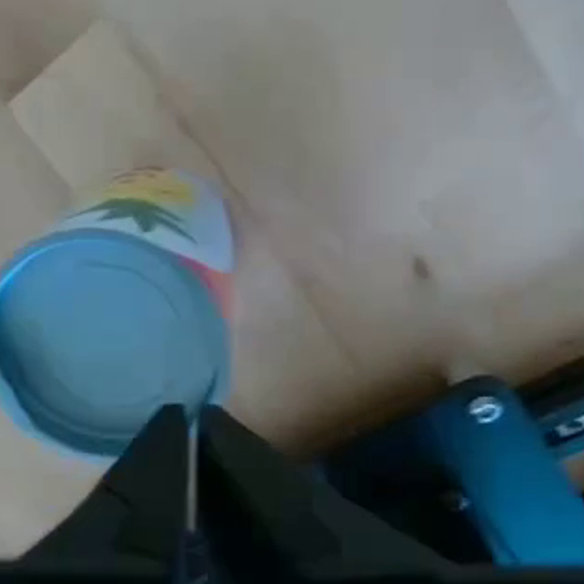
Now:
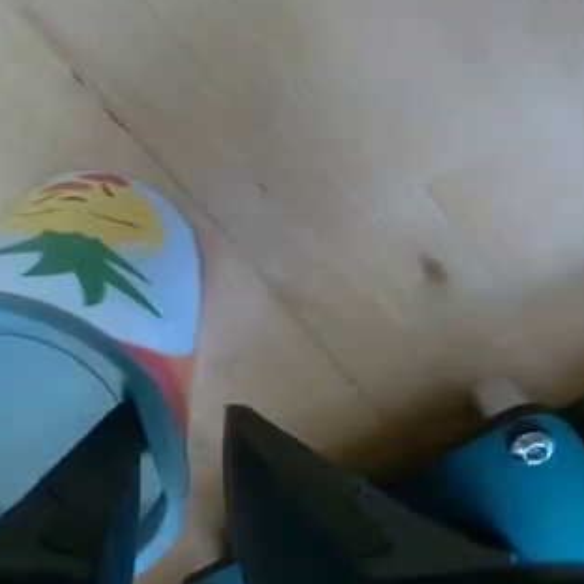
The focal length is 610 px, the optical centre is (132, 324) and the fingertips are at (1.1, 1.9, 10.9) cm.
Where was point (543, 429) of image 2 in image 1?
[494, 394]
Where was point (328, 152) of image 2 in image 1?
[345, 169]
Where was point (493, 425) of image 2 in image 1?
[455, 390]
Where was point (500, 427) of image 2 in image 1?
[461, 391]
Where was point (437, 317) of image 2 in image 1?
[420, 305]
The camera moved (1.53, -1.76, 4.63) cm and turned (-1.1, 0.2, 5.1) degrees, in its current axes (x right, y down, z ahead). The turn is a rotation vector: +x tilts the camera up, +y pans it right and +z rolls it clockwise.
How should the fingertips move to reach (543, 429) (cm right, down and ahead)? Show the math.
In image 1: (494, 394)
Lens distortion: small
Without the rotation = (494, 394) rotated by (1.1, -0.2, -5.1) degrees = (495, 350)
Shift in y = 350 - 429 = -79 px
Pixels from centre = 350 - 324 = 26 px
Depth = (focal length * move down - pixels from centre * move ahead) / shift = (610 * (-1.76) - 26 * 4.63) / (-79) = (-1073.6 - 120.38) / (-79) = -1193.98 / (-79) = 15.1 cm
Right of the camera = (x - centre x) * depth / focal length = (543 - 132) * 15.1 / 610 = 10.2 cm
Down from the camera = (y - centre y) * depth / focal length = (429 - 324) * 15.1 / 610 = 2.6 cm
From the fingertips = (right, down, depth) - fingertips = (10.2, 2.6, 15.1) - (1.1, 1.9, 10.9) = (9.1, 0.7, 4.2) cm
Between the fingers? no
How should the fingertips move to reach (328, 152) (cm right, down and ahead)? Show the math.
In image 1: (345, 169)
Lens distortion: small
Without the rotation = (345, 169) rotated by (1.1, -0.2, -5.1) degrees = (329, 138)
Shift in y = 138 - 152 = -14 px
Pixels from centre = 138 - 324 = -186 px
Depth = (focal length * move down - pixels from centre * move ahead) / shift = (610 * (-1.76) - (-186) * 4.63) / (-14) = (-1073.6 - (-861.18)) / (-14) = -212.42 / (-14) = 15.2 cm
Right of the camera = (x - centre x) * depth / focal length = (328 - 132) * 15.2 / 610 = 4.9 cm
Down from the camera = (y - centre y) * depth / focal length = (152 - 324) * 15.2 / 610 = -4.3 cm
From the fingertips = (right, down, depth) - fingertips = (4.9, -4.3, 15.2) - (1.1, 1.9, 10.9) = (3.8, -6.2, 4.3) cm
Between the fingers? no
